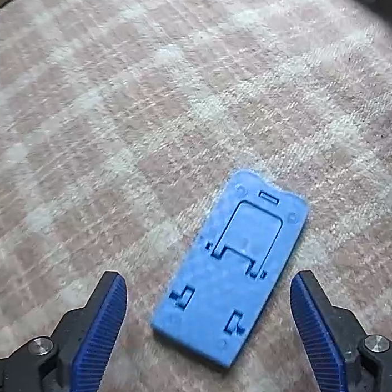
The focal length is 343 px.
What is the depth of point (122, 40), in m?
0.17
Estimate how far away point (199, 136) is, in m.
0.16
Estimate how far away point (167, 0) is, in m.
0.18
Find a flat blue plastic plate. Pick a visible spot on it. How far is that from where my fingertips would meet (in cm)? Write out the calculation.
Where the fingertips would meet: at (209, 272), depth ≈ 13.1 cm
Flat blue plastic plate: at (231, 269), depth ≈ 13.3 cm
Ahead = object depth - fingertip depth = 13.3 - 13.1 = 0.2 cm
Right of the fingertips ≈ 0.9 cm
Down from the fingertips ≈ 0.0 cm
Total distance = sqrt(ahead^2 + right^2 + down^2) = sqrt(0.2^2 + 0.9^2 + 0.0^2) = 0.9 cm
